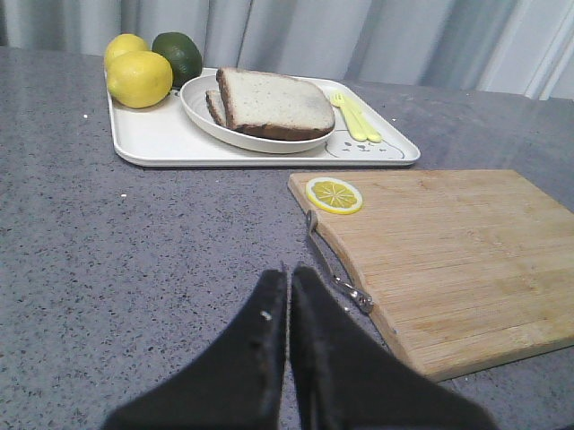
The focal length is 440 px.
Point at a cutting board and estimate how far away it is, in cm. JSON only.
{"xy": [461, 254], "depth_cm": 39.9}
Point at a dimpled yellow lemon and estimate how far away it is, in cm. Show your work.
Location: (140, 76)
Edges: (107, 79), (172, 79)
Apparent span = 172 − 107 = 65 px
Physical span ≈ 7.3 cm
Distance from the camera = focal length × physical span ÷ apparent span = 440 × 7.3 ÷ 65 = 49.4 cm
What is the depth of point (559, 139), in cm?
78.9
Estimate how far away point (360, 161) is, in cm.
53.1
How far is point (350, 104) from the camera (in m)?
0.688
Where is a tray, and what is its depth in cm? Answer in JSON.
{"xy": [156, 136], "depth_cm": 48.5}
